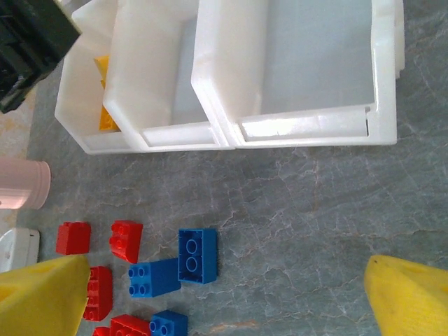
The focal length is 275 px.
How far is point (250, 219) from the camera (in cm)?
24.9
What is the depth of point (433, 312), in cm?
6.5
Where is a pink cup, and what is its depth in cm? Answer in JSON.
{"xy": [21, 192], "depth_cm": 46.0}
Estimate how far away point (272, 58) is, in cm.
25.8
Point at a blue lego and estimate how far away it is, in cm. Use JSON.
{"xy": [197, 255], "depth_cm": 25.6}
